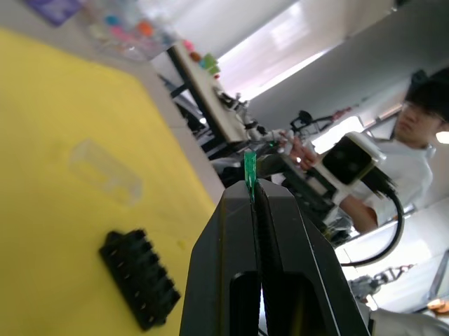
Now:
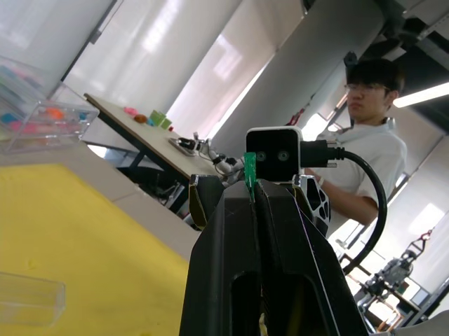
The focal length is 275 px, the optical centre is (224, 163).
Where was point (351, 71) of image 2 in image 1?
[416, 89]
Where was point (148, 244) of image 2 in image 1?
[189, 175]
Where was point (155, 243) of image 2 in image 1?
[193, 176]
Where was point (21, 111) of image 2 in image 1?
[125, 18]
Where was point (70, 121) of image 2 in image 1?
[154, 41]
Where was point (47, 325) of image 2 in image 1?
[127, 204]
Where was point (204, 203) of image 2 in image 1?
moved
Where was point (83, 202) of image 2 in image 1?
[149, 119]
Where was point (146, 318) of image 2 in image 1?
[183, 231]
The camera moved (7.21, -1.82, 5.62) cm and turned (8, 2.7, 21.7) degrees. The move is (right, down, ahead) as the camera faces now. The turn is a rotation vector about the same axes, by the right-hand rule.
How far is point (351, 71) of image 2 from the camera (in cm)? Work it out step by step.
In image 1: (416, 89)
Lens distortion: too large to triangulate
Depth by eye: about 104.2 cm
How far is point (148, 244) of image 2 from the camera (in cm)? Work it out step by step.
In image 1: (189, 175)
Lens distortion: small
Without the rotation = (189, 175) rotated by (-8, -2.7, -21.7) degrees = (190, 228)
Shift in x = 190 - 148 = 42 px
Pixels from centre = 190 - 224 = -34 px
Depth = (focal length * move right - pixels from centre * move ahead) / shift = (275 * 7.21 - (-34) * 5.62) / 42 = (1982.75 - (-191.08)) / 42 = 2173.83 / 42 = 51.8 cm
